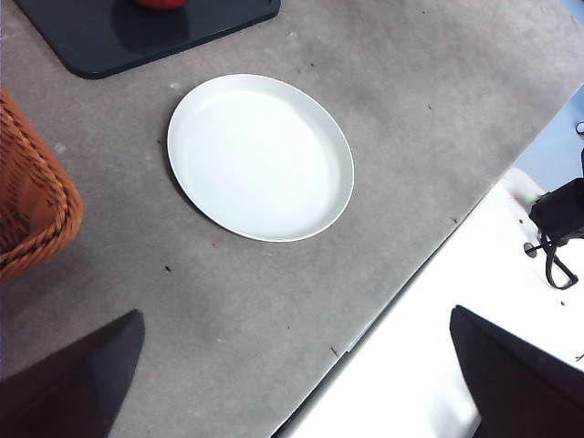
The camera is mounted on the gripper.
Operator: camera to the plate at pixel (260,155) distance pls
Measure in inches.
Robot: 16.4 in
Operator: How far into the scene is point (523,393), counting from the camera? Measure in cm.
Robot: 8.8 cm
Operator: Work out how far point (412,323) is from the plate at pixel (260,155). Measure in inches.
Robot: 8.8 in
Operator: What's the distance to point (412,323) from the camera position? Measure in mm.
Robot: 408 mm
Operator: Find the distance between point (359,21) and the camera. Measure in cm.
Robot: 56.9 cm
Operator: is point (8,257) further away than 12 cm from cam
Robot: yes
